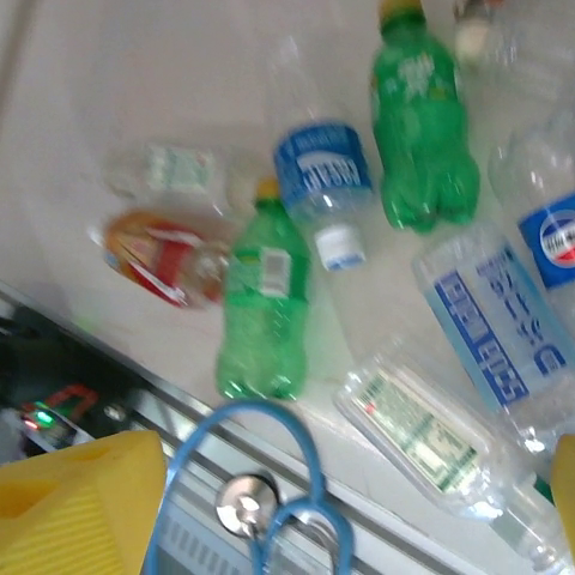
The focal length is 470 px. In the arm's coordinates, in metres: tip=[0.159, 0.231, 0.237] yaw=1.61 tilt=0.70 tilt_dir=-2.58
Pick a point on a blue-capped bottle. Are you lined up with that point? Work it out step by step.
Blue-capped bottle: pixel (555, 180)
Going straight down, the gripper lands at: (482, 387)
Error right in the image ≈ 0.040 m
Error up in the image ≈ 0.109 m
Image right, in the arm's axes = (cos(yaw), sin(yaw)) = (cos(1.61), sin(1.61)) = (-0.039, 0.999)
Image up, in the arm's axes = (-sin(yaw), cos(yaw)) = (-0.999, -0.039)
Move = error right * image right + error up * image up = 0.040 * (-0.039, 0.999) + 0.109 * (-0.999, -0.039) = (-0.110, 0.036) m
Goal = tip + move = (0.159, 0.231) + (-0.110, 0.036) = (0.049, 0.267) m
Distance to move = sqrt((-0.110)^2 + 0.036^2) = 0.116 m
Lined up (within 0.02 m)? 0.116 >= 0.02, so no
